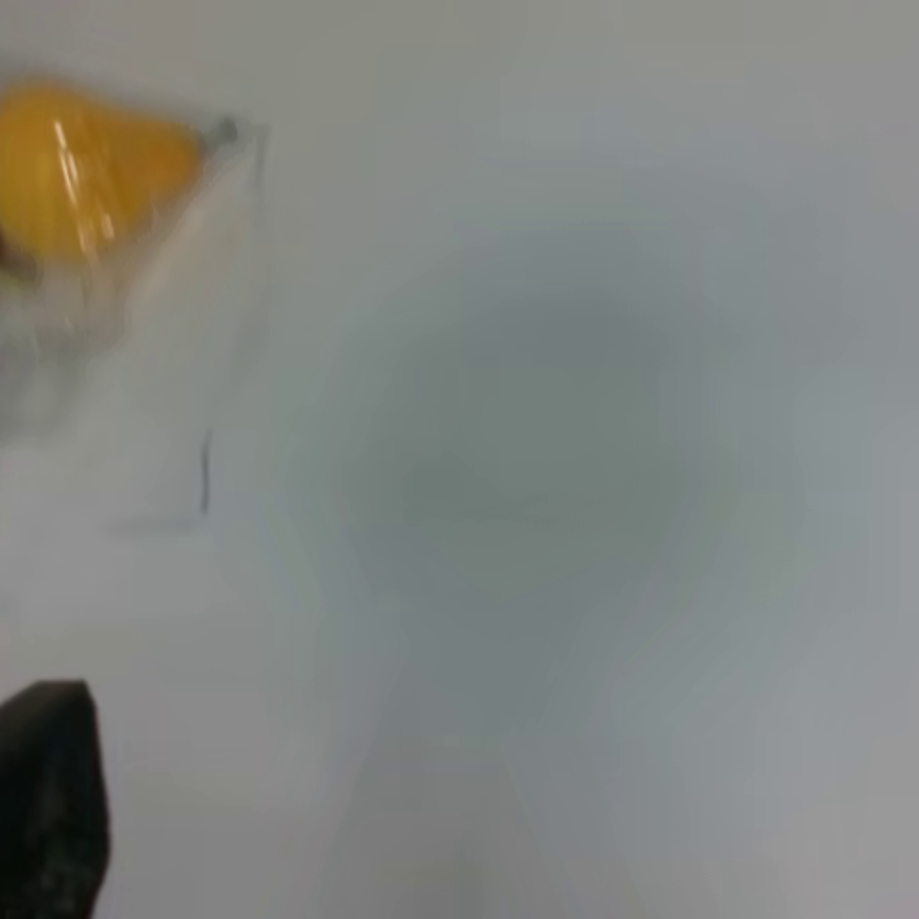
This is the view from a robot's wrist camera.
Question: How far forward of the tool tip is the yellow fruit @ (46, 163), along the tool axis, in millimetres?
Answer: 367

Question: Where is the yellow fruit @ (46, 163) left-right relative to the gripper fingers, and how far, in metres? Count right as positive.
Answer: -0.178

